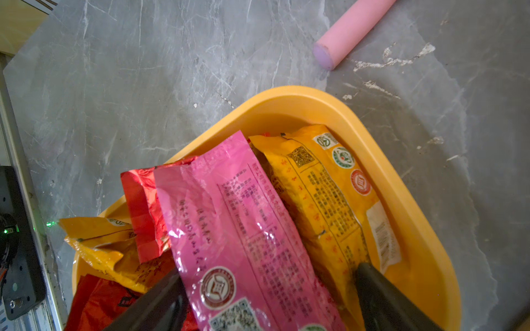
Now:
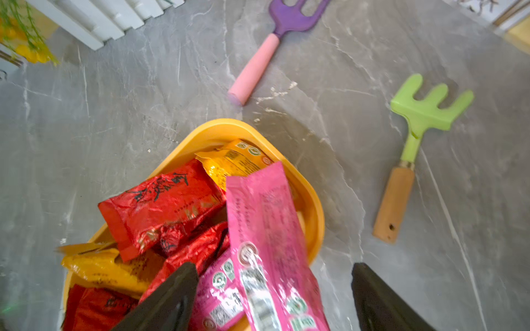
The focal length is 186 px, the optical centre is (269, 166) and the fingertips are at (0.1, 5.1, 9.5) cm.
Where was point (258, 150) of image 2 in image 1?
[351, 157]
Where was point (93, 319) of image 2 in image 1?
[95, 321]
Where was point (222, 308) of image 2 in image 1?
out of view
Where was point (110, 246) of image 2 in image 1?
[123, 234]
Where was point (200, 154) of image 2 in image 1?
[256, 141]
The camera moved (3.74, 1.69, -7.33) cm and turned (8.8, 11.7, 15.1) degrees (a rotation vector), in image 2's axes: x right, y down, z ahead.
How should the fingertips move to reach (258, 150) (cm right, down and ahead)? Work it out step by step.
Same point in image 1: (351, 157)
Lens distortion: small
Without the rotation = (351, 157) rotated by (-8.8, -11.7, -15.1) degrees = (308, 170)
Disparity in x = 308 - 258 = 50 px
Pixels from centre = 308 - 269 = 39 px
Depth = (focal length · move right - pixels from centre · move ahead) / disparity = (186 · 3.74 - 39 · (-7.33)) / 50 = (695.64 - (-285.87)) / 50 = 981.51 / 50 = 19.6 cm
Right of the camera = (x - centre x) · depth / focal length = (258 - 269) · 19.6 / 186 = -1.2 cm
Down from the camera = (y - centre y) · depth / focal length = (150 - 166) · 19.6 / 186 = -1.7 cm
From the fingertips = (right, down, depth) - fingertips = (-1.2, -1.7, 19.6) - (0.1, 5.1, 9.5) = (-1.3, -6.8, 10.1) cm
Between the fingers? no
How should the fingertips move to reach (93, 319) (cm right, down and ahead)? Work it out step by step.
Same point in image 1: (95, 321)
Lens distortion: small
Without the rotation = (95, 321) rotated by (-8.8, -11.7, -15.1) degrees = (33, 504)
Disparity in y = 504 - 319 = 185 px
Pixels from centre = 504 - 166 = 338 px
Depth = (focal length · move down - pixels from centre · move ahead) / disparity = (186 · 1.69 - 338 · (-7.33)) / 185 = (314.34 - (-2477.54)) / 185 = 2791.88 / 185 = 15.1 cm
Right of the camera ≈ -14.3 cm
Down from the camera ≈ 11.6 cm
From the fingertips = (right, down, depth) - fingertips = (-14.3, 11.6, 15.1) - (0.1, 5.1, 9.5) = (-14.4, 6.5, 5.6) cm
Between the fingers? no
